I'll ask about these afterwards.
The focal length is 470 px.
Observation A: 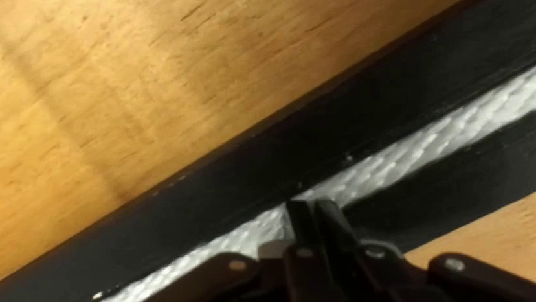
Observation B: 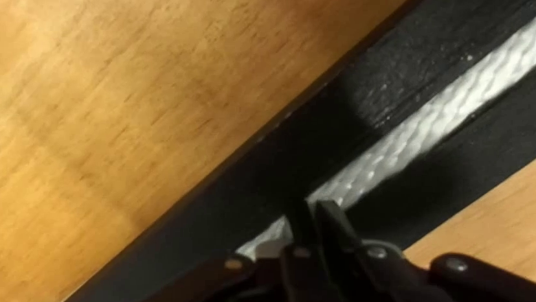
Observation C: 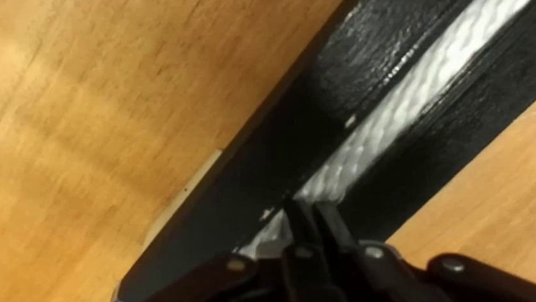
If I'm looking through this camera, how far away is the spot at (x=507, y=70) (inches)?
6.1
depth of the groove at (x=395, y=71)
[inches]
6.0
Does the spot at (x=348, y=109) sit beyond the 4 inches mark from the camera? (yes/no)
yes
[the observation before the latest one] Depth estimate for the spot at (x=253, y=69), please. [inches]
8.2
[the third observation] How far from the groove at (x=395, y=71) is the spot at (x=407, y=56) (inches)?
0.2
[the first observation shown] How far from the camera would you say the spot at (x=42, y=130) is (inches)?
8.7
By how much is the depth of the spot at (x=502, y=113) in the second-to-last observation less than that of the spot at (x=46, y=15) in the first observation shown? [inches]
1.7
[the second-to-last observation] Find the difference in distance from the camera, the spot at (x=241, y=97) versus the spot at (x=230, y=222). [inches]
1.6
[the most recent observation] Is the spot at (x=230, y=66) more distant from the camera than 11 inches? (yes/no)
no
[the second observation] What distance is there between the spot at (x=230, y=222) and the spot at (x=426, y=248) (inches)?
4.6
